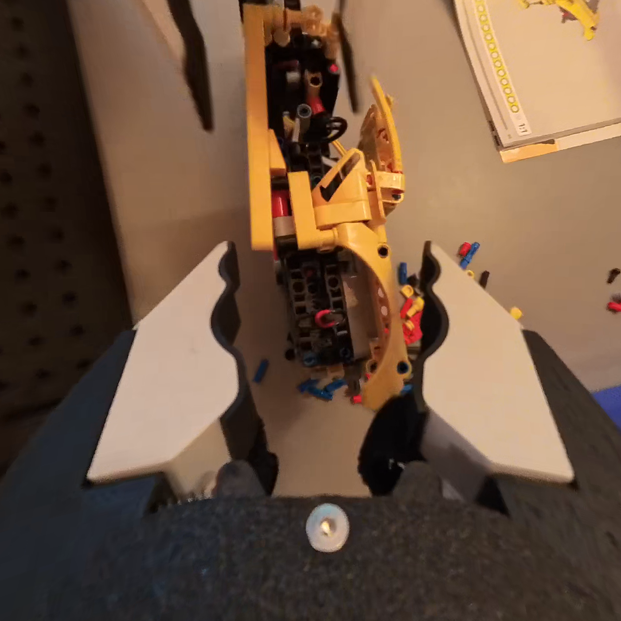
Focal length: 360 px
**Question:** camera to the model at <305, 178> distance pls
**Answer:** about 135 mm

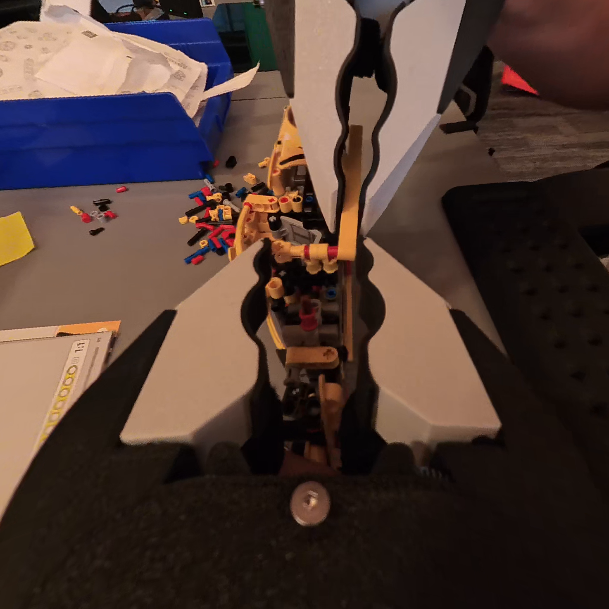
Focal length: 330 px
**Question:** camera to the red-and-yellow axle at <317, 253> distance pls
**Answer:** about 149 mm

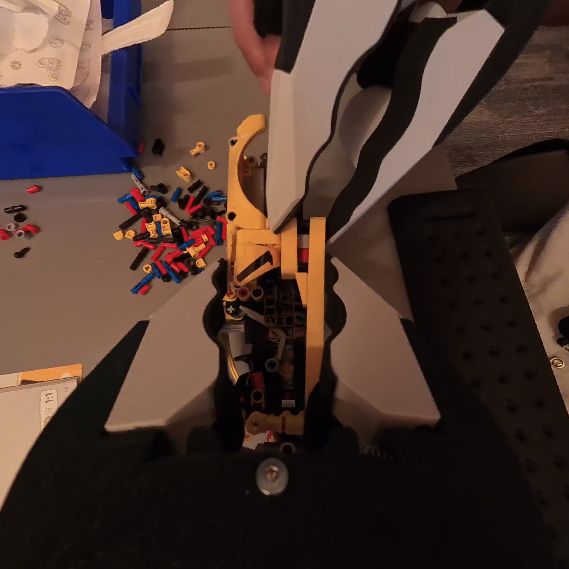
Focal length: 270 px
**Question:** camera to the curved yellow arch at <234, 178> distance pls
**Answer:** about 149 mm

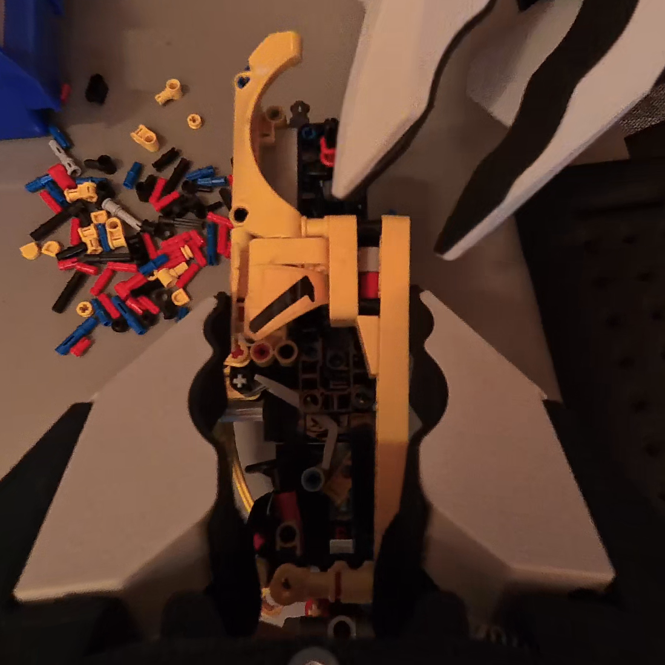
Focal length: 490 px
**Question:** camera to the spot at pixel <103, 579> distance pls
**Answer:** about 62 mm

